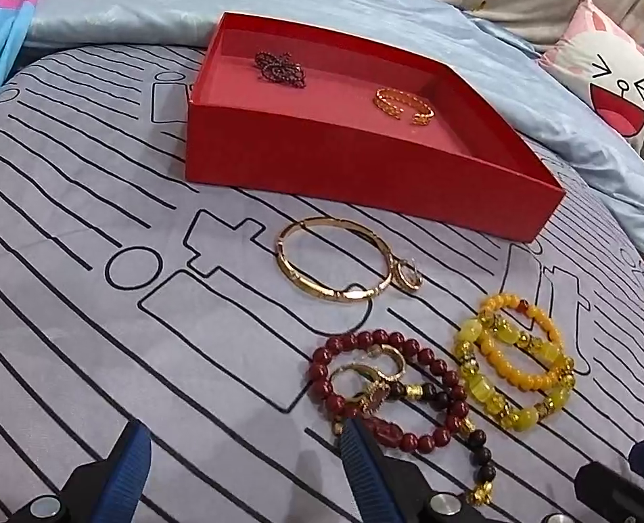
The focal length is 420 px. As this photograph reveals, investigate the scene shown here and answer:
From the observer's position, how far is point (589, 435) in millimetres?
181

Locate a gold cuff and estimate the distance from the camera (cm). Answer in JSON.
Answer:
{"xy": [405, 105], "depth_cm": 39.8}

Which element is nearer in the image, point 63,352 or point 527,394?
point 63,352

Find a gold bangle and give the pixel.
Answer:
(330, 258)

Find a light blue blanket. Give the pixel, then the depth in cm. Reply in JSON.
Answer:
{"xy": [142, 5], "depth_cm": 35.9}

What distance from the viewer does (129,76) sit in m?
0.31

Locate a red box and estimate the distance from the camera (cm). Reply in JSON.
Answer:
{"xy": [350, 164], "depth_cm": 22.2}

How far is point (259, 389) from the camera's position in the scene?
149 millimetres

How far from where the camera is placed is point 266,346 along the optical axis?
0.16m

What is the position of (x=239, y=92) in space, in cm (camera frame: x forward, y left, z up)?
(31.9, 6.2, 14.1)

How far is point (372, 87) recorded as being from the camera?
0.41 m

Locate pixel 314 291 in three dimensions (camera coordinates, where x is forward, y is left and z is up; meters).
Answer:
(0.188, 0.003, -0.013)

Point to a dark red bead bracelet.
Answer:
(385, 397)

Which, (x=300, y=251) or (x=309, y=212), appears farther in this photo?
(x=309, y=212)

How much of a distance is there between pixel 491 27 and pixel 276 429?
4.253 feet

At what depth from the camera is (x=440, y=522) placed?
69 millimetres

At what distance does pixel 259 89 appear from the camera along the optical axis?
333 mm

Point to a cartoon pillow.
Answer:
(614,72)

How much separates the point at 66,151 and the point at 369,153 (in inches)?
7.05

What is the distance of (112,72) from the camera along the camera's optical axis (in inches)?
12.27

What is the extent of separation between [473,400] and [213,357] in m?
0.12

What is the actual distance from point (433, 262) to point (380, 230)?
0.115 feet

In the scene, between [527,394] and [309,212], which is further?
[309,212]
